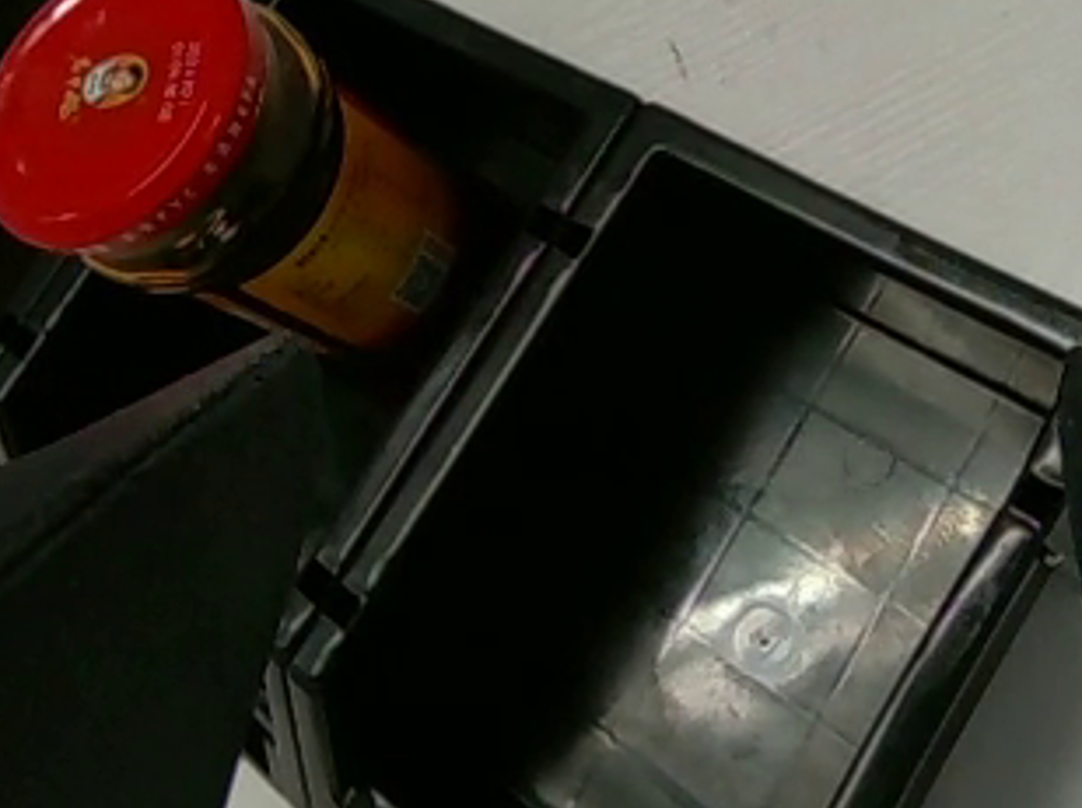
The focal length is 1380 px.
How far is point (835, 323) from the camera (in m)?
0.346
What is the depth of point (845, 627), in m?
0.319
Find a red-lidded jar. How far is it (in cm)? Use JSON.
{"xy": [166, 138], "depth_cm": 26.1}
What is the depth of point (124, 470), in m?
0.102
